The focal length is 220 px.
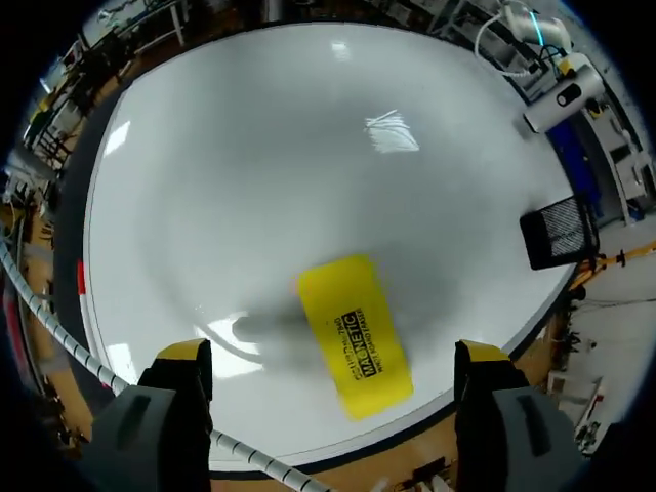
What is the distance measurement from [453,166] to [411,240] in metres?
0.10

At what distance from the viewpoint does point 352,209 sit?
164mm

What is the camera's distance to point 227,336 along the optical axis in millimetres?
136

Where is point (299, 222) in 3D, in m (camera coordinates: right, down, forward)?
(-0.025, -0.021, 0.157)

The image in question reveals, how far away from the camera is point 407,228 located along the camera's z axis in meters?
0.17

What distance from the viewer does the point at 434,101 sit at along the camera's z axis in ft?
0.68

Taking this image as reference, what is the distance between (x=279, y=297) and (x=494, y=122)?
1.267 feet

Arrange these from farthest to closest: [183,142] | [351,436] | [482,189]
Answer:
[482,189]
[183,142]
[351,436]

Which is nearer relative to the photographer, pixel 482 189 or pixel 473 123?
pixel 482 189

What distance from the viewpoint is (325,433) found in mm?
130

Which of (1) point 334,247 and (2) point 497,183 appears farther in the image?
(2) point 497,183

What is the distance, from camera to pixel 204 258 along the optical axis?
0.14 meters

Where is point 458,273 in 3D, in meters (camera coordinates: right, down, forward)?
(0.111, 0.020, 0.168)

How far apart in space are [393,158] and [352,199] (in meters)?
0.06

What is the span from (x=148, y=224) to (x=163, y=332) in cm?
9.4

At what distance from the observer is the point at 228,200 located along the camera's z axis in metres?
0.15

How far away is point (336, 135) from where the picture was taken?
17.5cm

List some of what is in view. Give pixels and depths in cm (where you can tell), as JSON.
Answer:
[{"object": "cup", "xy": [559, 237]}, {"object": "eraser", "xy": [356, 335], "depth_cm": 12.6}]
